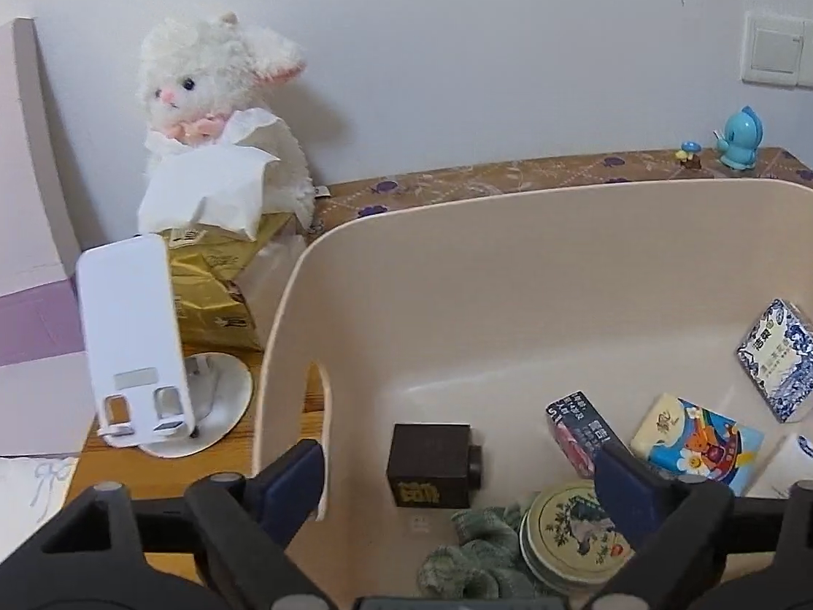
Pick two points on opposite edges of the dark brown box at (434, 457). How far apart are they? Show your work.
Physical size ≈ 4.3 cm
Edges: (434, 424), (434, 509)
Size in pixels = 509 − 424 = 85 px
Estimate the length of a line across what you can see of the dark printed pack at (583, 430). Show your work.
Physical size ≈ 2.7 cm
Edges: (560, 448), (602, 417)
Size in pixels = √((602 − 560)² + (448 − 417)²) = 52 px
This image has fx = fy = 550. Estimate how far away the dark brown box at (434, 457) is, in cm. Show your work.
Depth = focal length × physical size / size in pixels = 550 × 4.3 / 85 = 27.8 cm
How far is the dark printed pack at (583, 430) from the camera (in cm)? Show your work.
Depth = focal length × physical size / size in pixels = 550 × 2.7 / 52 = 28.6 cm
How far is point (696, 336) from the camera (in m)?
0.334
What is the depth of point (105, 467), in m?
0.299
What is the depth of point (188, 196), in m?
0.363
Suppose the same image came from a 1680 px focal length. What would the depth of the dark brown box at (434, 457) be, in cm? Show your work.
Depth = focal length × physical size / size in pixels = 1680 × 4.3 / 85 = 85.0 cm
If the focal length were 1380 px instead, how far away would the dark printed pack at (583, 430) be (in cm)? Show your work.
Depth = focal length × physical size / size in pixels = 1380 × 2.7 / 52 = 71.7 cm
